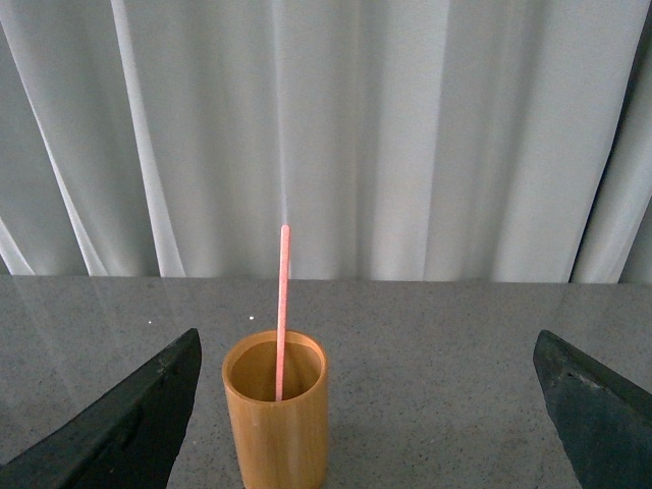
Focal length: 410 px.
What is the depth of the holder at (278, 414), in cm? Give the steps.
Physical span ≈ 7.3 cm
Edges: (229, 410), (327, 409)
Span in pixels = √((327 − 229)² + (410 − 409)²) = 98 px
Depth = focal length × physical span ÷ span in pixels = 410 × 7.3 ÷ 98 = 30.5 cm
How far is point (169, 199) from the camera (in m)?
0.574
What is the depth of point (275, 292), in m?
0.614
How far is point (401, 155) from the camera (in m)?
0.542
